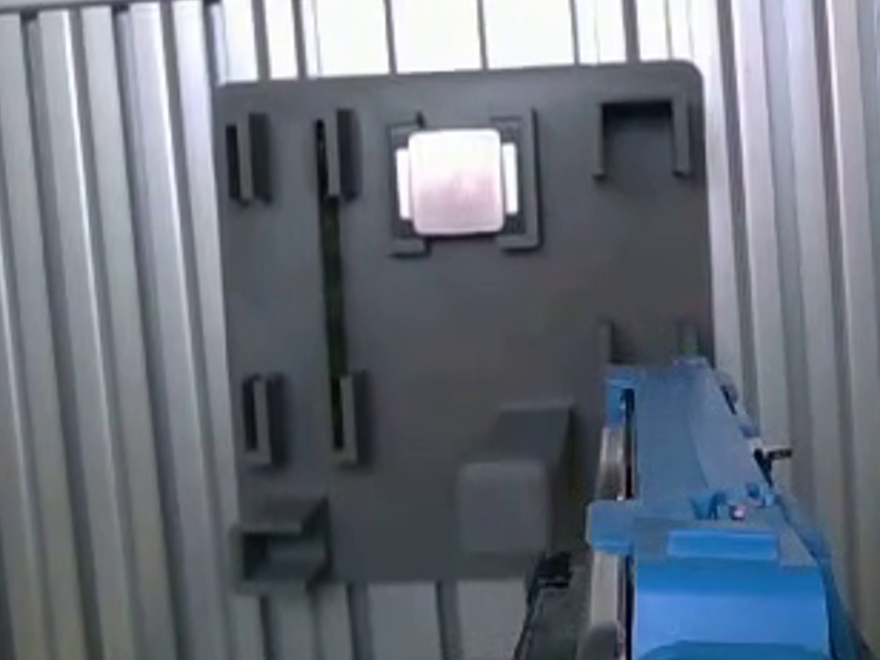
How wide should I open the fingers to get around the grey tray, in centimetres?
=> 20.4 centimeters
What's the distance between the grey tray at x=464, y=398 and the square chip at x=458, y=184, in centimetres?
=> 9.2 centimeters
